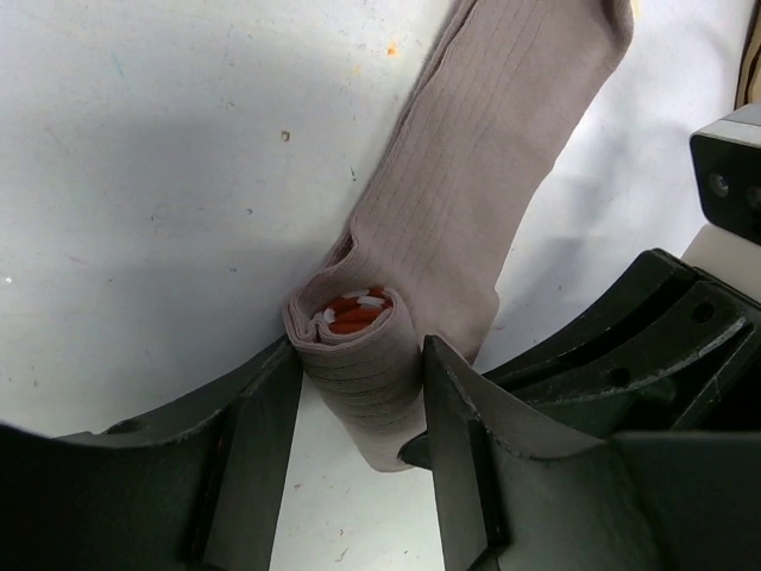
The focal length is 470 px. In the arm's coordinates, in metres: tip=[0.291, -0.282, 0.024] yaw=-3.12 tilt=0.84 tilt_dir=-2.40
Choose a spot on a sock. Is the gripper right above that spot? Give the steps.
Sock: at (516, 68)
Going straight down, the gripper lands at: (360, 343)
Error right in the picture ≈ 0.079 m
Error up in the picture ≈ 0.085 m
Picture right, in the arm's axes = (cos(yaw), sin(yaw)) = (cos(-3.12), sin(-3.12)) = (-1.000, -0.022)
Picture up, in the arm's axes = (-sin(yaw), cos(yaw)) = (0.022, -1.000)
Move = error right · picture right + error up · picture up = 0.079 · (-1.000, -0.022) + 0.085 · (0.022, -1.000) = (-0.077, -0.087) m
Target = tip + move = (0.291, -0.282) + (-0.077, -0.087) = (0.214, -0.369) m
Length of the move = √((-0.077)² + (-0.087)²) = 0.116 m
Lined up (within 0.02 m)? 0.116 ≥ 0.02, so no
